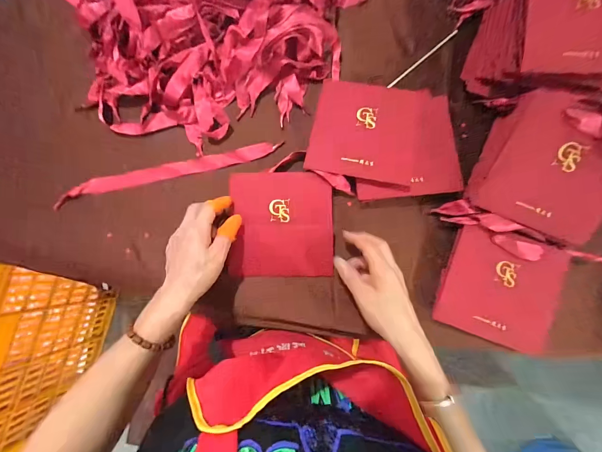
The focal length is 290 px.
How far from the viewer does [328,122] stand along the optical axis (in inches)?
15.52

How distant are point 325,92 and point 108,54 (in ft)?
0.979

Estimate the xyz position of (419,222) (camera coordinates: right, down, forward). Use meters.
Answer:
(0.161, -0.005, 0.391)

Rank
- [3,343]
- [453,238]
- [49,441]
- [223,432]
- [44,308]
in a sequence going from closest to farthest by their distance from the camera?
[223,432] → [49,441] → [453,238] → [3,343] → [44,308]

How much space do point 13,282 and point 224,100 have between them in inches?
22.14

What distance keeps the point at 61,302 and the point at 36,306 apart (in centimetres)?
6.5

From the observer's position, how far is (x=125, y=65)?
404 mm

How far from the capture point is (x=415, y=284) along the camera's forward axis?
39.4 cm

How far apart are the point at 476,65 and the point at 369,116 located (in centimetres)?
17.8

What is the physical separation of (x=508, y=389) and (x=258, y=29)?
109.9cm

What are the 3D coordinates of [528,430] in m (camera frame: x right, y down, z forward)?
(0.637, 0.572, 0.805)

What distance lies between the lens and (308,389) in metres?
0.306

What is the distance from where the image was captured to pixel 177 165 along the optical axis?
0.423 meters

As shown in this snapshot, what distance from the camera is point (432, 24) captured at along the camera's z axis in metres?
0.440

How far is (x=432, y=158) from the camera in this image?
383 mm

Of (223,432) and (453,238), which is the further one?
(453,238)

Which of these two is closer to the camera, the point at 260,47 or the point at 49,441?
the point at 49,441

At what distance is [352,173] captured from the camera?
0.388 m

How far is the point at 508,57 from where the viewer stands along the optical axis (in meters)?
0.374

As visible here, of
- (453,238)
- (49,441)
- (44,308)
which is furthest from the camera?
(44,308)

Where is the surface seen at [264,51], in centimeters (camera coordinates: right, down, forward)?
(-4.9, -23.6, 39.1)

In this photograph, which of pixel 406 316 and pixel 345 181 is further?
pixel 345 181

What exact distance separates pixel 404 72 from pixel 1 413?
102.5 cm
